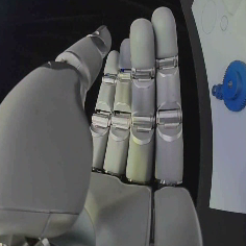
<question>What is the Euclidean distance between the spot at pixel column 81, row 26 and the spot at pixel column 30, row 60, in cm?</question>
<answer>30.2</answer>
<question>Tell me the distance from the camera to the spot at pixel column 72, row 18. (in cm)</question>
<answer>61.0</answer>
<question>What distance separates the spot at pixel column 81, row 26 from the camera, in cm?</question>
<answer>60.2</answer>
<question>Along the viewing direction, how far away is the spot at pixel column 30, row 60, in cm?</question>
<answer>57.4</answer>
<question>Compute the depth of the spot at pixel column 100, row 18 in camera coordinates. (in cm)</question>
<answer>61.2</answer>
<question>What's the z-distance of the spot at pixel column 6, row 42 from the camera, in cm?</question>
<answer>59.1</answer>
